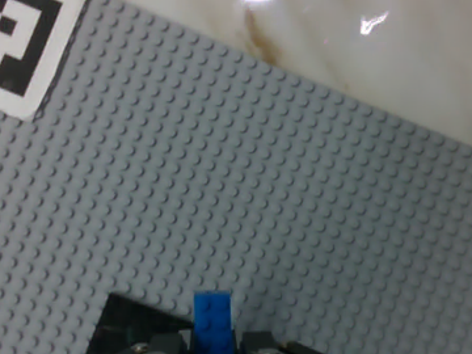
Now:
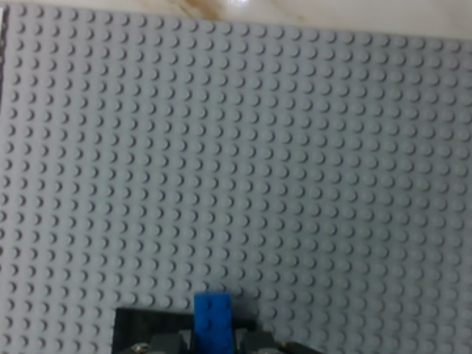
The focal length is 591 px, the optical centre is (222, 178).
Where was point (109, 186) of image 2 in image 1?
[135, 182]
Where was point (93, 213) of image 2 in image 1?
[114, 201]
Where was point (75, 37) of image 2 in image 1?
[145, 40]
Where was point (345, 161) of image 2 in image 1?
[347, 222]
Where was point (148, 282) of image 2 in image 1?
[145, 277]
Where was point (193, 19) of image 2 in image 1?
[254, 57]
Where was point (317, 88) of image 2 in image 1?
[343, 151]
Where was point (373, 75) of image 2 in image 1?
[392, 155]
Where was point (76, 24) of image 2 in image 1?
[150, 28]
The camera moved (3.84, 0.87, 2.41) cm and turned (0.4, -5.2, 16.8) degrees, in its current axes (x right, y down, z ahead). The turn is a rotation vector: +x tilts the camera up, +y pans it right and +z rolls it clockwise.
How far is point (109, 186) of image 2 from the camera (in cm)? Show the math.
In image 1: (135, 182)
Lens distortion: small
With the camera's turn undone = (135, 182) rotated by (-0.4, 5.2, -16.8) degrees = (194, 203)
Parallax in x = 194 - 109 = 85 px
Pixels from centre = 194 - 222 = -28 px
Depth = (focal length * move right - pixels from centre * move ahead) / parallax = (591 * 3.84 - (-28) * 2.41) / 85 = (2269.44 - (-67.48)) / 85 = 2336.92 / 85 = 27.5 cm
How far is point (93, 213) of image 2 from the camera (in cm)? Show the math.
In image 1: (114, 201)
Lens distortion: small
With the camera's turn undone = (114, 201) rotated by (-0.4, 5.2, -16.8) degrees = (180, 227)
Parallax in x = 180 - 93 = 87 px
Pixels from centre = 180 - 222 = -42 px
Depth = (focal length * move right - pixels from centre * move ahead) / parallax = (591 * 3.84 - (-42) * 2.41) / 87 = (2269.44 - (-101.22)) / 87 = 2370.66 / 87 = 27.2 cm
